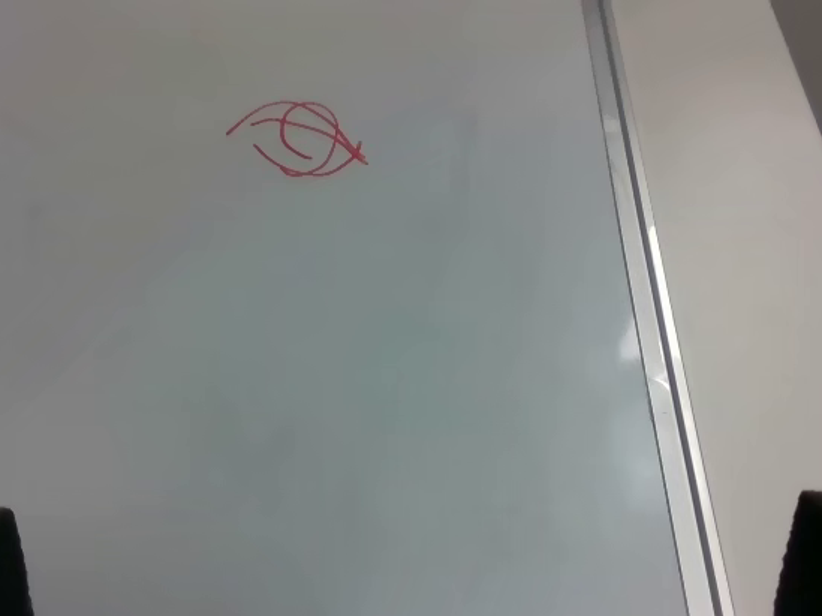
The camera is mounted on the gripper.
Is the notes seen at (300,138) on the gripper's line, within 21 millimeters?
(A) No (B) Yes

(A)

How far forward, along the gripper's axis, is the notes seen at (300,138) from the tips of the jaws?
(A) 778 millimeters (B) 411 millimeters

(B)

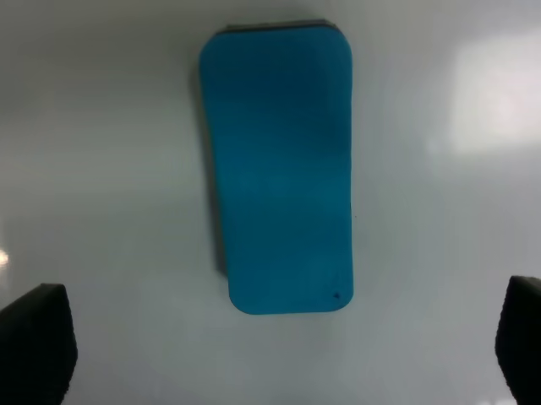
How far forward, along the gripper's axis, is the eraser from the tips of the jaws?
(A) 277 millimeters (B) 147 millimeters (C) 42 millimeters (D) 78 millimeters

(D)

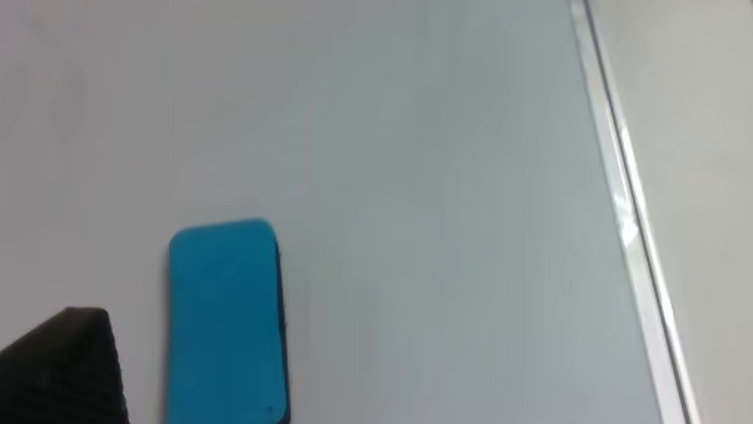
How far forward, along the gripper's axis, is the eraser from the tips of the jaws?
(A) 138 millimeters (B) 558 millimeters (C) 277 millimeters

(C)

